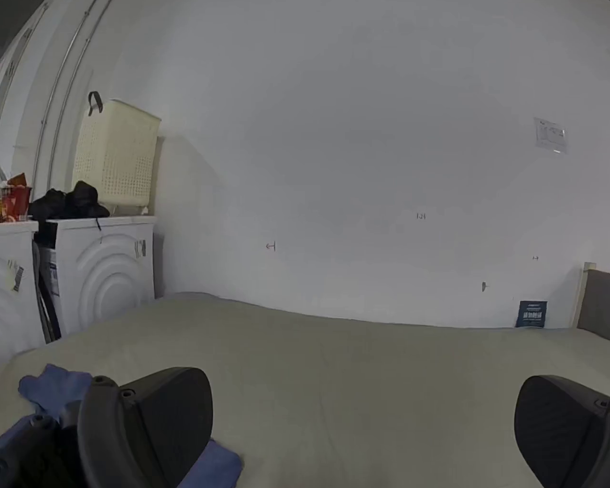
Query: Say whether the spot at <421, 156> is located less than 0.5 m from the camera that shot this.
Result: no
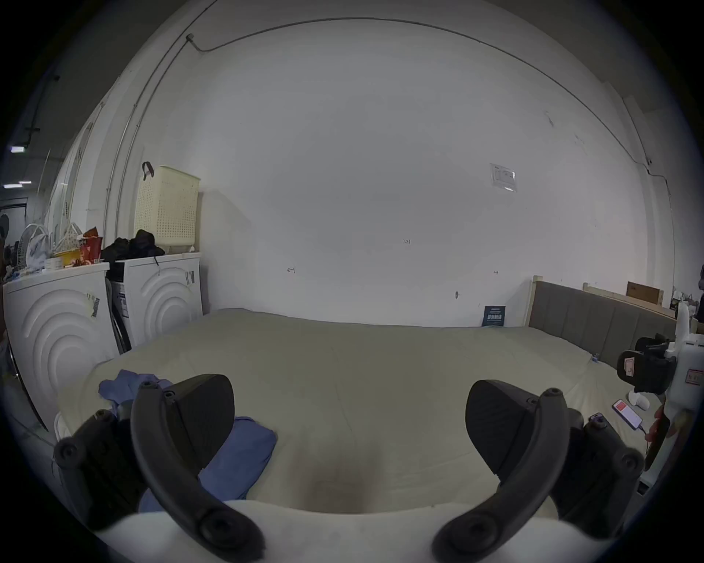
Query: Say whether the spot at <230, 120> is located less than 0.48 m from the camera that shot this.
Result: no
